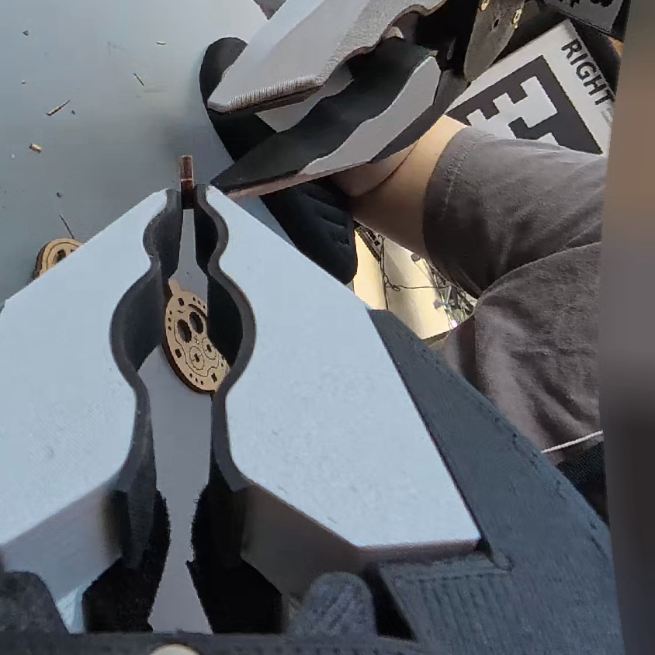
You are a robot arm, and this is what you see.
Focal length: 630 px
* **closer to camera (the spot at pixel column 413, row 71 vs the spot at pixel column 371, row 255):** the spot at pixel column 413, row 71
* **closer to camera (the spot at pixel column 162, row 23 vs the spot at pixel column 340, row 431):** the spot at pixel column 340, row 431
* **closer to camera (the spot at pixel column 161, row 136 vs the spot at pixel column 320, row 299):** the spot at pixel column 320, row 299
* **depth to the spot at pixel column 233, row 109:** 6 inches
